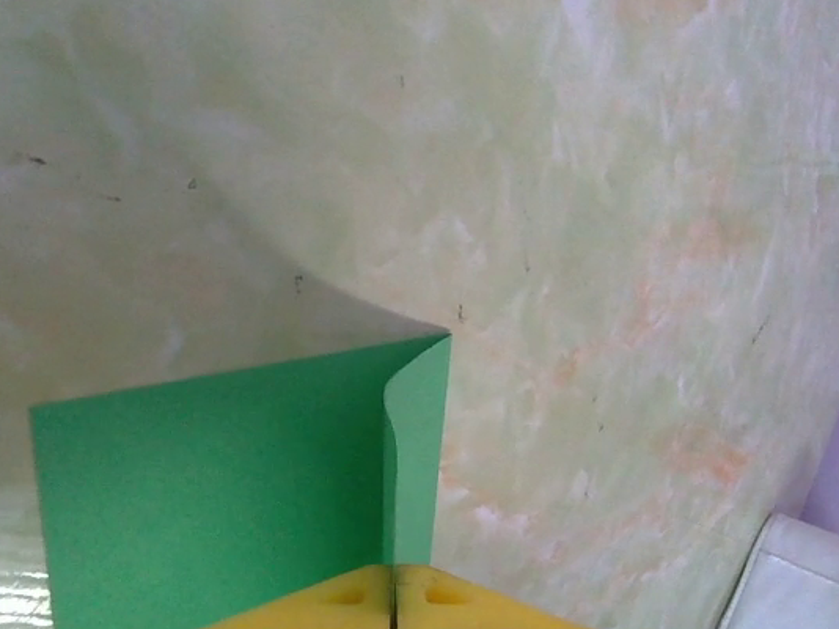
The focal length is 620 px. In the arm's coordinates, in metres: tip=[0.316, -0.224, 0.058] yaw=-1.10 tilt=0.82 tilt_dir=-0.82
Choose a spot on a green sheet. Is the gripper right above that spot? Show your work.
Green sheet: pixel (205, 497)
Where the gripper would land: (242, 464)
Error right in the picture: about -0.009 m
Error up in the picture: about -0.004 m
Picture right, in the arm's axes = (cos(yaw), sin(yaw)) = (cos(-1.10), sin(-1.10)) = (0.454, -0.891)
Picture up, in the arm's axes = (-sin(yaw), cos(yaw)) = (0.891, 0.454)
Move = error right * picture right + error up * picture up = -0.009 * (0.454, -0.891) + (-0.004) * (0.891, 0.454) = (-0.008, 0.006) m
Target = tip + move = (0.316, -0.224) + (-0.008, 0.006) = (0.308, -0.218) m
Length of the move = sqrt((-0.008)^2 + 0.006^2) = 0.010 m
Lined up (within 0.02 m)? 0.010 < 0.02, so yes
